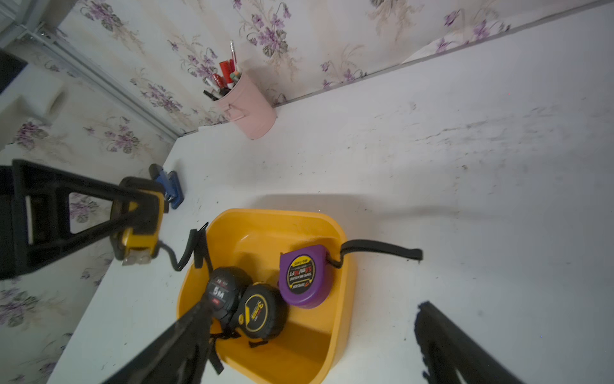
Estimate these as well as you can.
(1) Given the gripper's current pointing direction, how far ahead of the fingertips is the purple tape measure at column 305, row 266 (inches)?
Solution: 5.4 in
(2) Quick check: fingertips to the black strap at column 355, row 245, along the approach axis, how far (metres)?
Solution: 0.097 m
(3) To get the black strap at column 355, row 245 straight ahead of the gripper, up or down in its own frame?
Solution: Down
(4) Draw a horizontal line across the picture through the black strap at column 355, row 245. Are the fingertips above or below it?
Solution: Below
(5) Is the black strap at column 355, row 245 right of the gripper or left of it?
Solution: Right
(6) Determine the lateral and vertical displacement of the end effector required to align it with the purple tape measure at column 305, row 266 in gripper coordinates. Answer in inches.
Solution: 0.2 in left, 4.3 in down
